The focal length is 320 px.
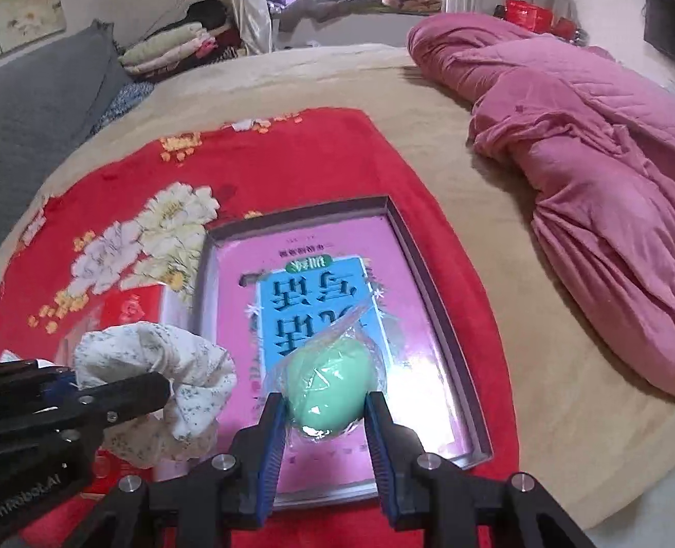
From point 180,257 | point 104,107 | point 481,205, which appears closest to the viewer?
point 180,257

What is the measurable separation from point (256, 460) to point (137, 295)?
21.9 cm

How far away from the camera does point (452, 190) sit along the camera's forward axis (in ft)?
1.459

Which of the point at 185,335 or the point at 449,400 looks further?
the point at 449,400

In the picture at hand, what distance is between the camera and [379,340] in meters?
0.278

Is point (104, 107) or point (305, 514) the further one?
point (104, 107)

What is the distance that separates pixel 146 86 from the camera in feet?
3.981

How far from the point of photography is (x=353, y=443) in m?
0.219

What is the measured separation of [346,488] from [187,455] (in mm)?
120

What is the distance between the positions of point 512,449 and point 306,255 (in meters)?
0.284

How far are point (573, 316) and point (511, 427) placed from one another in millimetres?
166

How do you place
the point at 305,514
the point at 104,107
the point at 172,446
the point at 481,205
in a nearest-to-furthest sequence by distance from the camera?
1. the point at 172,446
2. the point at 305,514
3. the point at 481,205
4. the point at 104,107

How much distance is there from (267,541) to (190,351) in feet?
0.520

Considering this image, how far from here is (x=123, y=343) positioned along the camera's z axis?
0.115m

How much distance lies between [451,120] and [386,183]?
1.144 ft

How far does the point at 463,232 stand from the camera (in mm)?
378

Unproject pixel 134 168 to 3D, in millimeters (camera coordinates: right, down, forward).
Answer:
(-427, -245, 549)

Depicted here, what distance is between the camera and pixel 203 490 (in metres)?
0.057

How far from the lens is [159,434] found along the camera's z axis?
0.426 ft

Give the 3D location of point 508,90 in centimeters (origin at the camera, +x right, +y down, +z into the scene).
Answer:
(31.5, -35.6, 45.4)

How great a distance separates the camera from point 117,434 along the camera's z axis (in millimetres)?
110

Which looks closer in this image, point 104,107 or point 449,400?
point 449,400

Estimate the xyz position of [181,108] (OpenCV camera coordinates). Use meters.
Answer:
(-0.504, -0.576, 0.857)
